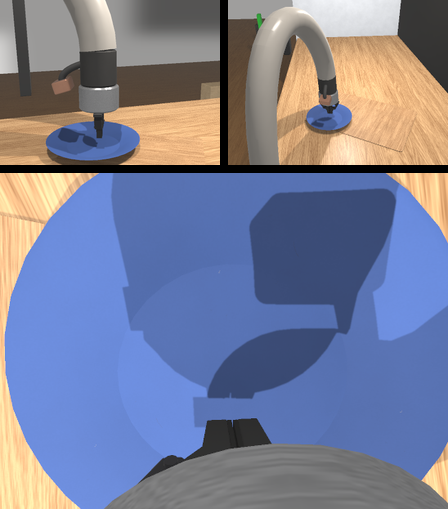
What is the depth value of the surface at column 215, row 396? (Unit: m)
~0.13 m

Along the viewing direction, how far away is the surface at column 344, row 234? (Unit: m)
~0.10 m

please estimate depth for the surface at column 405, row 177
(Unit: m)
~0.11 m

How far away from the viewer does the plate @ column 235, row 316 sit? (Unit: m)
~0.12 m

